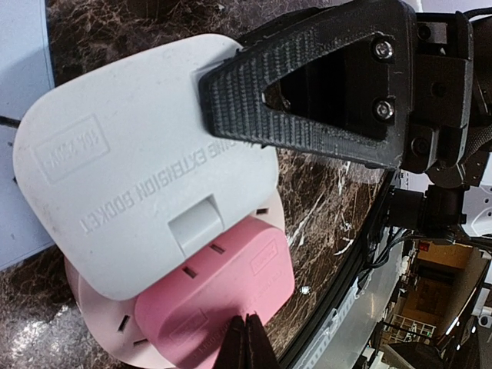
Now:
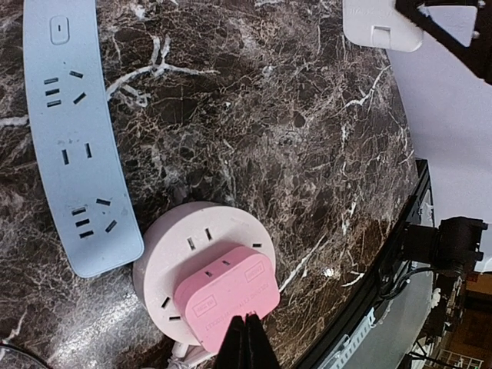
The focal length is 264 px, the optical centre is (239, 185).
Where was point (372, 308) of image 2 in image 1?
[356, 278]
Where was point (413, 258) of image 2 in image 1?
[396, 224]
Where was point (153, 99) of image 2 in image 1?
out of view
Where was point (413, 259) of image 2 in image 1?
[396, 225]
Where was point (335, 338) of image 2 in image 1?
[324, 313]
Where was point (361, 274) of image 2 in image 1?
[351, 241]
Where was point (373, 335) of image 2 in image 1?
[355, 307]
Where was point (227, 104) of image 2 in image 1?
[221, 7]
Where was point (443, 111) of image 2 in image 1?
hidden
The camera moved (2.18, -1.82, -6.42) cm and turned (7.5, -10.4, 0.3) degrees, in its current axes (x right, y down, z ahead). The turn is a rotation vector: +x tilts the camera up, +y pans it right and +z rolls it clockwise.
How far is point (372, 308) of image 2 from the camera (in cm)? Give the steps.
Match in image 1: (356, 278)
Lens distortion: too large to triangulate
Depth by eye ~ 36.3 cm
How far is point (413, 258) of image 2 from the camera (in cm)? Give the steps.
Match in image 1: (396, 224)
Lens distortion: too large to triangulate
Depth by eye ~ 36.4 cm
